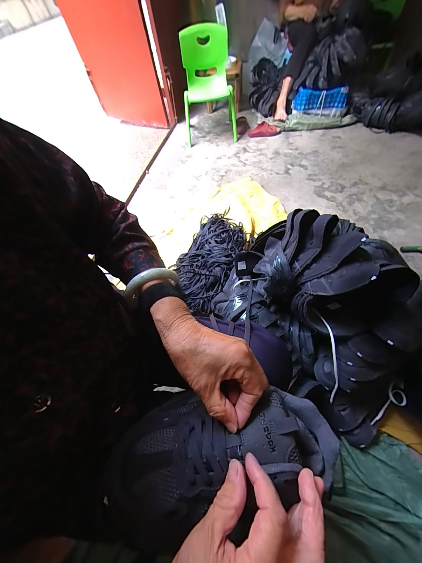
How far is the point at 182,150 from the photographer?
147.3cm

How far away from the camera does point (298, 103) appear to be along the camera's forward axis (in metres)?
1.53

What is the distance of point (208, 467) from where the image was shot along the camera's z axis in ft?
0.68

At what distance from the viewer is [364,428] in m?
0.57

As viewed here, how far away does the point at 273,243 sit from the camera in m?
0.70

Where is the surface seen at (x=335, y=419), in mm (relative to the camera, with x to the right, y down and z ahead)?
(351, 390, 581)

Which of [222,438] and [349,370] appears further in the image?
[349,370]

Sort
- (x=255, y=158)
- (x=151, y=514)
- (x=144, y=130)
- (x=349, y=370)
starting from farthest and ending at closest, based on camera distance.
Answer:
(x=144, y=130) > (x=255, y=158) > (x=349, y=370) > (x=151, y=514)

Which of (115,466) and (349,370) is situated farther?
(349,370)

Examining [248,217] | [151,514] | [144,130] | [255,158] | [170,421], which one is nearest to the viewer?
[151,514]

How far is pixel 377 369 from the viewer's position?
0.52 metres

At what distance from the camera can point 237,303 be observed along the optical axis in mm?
565

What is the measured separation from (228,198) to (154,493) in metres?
1.20

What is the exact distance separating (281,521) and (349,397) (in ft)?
1.88

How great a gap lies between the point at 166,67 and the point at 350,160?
1.37 meters

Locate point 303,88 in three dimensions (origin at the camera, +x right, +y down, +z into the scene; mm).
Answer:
(639, -1329, 1418)

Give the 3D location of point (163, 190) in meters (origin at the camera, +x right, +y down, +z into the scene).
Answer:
(-0.293, -0.560, 1.267)

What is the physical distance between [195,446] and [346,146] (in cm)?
181.4

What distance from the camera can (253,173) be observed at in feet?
4.29

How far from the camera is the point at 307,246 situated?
536mm

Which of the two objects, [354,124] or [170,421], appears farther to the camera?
[354,124]

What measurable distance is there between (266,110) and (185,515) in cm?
216.5

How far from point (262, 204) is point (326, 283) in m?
0.78
